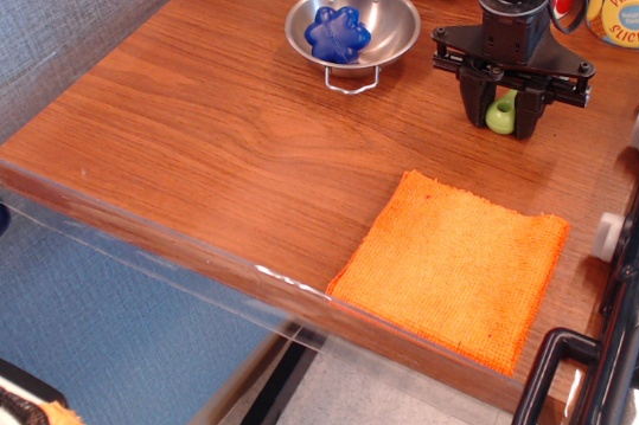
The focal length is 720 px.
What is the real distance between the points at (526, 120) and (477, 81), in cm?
4.1
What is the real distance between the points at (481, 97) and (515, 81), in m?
0.027
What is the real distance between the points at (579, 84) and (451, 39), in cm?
8.3
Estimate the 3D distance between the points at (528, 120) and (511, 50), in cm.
5.4
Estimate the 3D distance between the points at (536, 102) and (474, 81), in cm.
4.1
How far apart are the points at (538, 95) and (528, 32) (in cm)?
4.4
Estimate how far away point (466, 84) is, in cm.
46.0
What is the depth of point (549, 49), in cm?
43.8
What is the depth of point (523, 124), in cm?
46.4
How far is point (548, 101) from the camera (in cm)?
44.9
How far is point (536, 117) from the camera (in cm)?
45.2
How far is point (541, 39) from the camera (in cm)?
44.4
